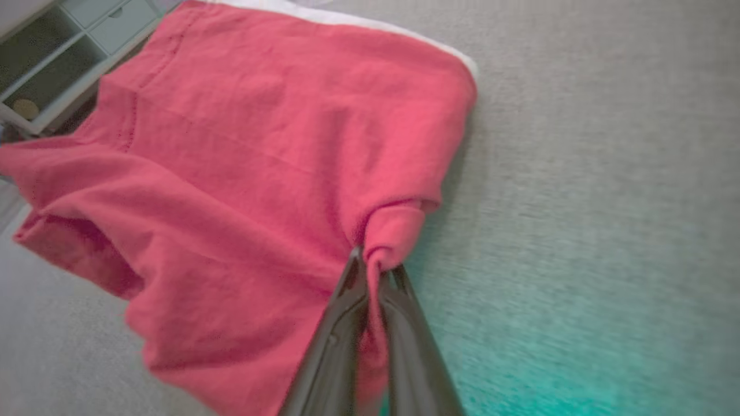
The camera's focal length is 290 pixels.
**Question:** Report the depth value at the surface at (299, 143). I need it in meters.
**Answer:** 0.109 meters

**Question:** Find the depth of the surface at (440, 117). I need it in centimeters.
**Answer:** 10.2 centimeters

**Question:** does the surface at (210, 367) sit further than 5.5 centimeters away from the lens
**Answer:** yes

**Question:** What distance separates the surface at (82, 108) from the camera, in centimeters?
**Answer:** 152.3 centimeters

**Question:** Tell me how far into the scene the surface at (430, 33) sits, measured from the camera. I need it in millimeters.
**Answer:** 187 millimeters

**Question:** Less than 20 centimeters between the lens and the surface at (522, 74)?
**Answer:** yes

